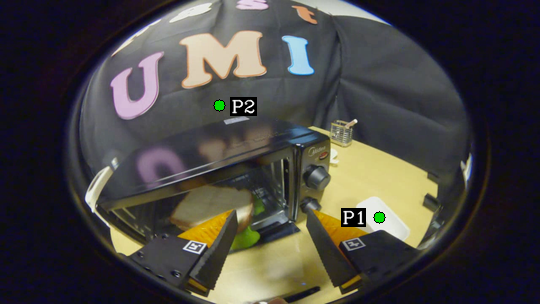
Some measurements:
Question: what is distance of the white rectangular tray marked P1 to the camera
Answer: 18 centimeters

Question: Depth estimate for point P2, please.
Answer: 49 centimeters

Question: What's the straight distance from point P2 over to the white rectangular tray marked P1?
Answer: 64 centimeters

